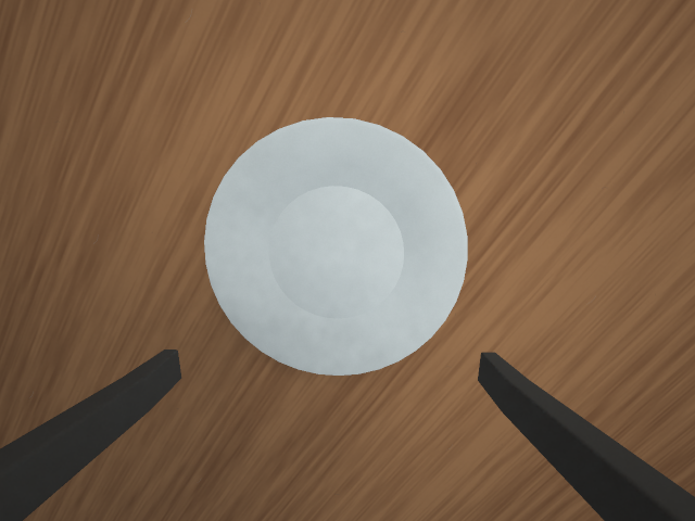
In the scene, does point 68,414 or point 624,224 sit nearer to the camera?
point 68,414

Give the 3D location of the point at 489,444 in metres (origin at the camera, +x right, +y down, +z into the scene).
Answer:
(0.117, 0.152, 0.215)

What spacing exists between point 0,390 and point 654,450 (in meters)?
0.54

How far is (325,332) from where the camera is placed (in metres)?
0.19

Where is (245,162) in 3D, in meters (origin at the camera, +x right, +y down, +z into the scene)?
(-0.059, -0.058, 0.152)

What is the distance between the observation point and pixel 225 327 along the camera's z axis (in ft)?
0.65

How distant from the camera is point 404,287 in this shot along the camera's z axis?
179 mm

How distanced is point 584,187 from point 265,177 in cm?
20.2

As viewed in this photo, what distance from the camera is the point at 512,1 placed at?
145mm

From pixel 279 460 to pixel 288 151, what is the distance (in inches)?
9.89

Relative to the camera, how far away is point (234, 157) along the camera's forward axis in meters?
0.17

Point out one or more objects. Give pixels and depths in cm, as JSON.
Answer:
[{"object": "plate", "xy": [336, 246], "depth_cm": 17.7}]

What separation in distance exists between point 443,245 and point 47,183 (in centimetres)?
27.0

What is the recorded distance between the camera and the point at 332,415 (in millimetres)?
213

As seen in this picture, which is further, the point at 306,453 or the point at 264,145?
the point at 306,453

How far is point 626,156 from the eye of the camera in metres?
0.16

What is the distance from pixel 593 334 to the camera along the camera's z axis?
0.19m

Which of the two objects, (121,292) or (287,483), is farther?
(287,483)
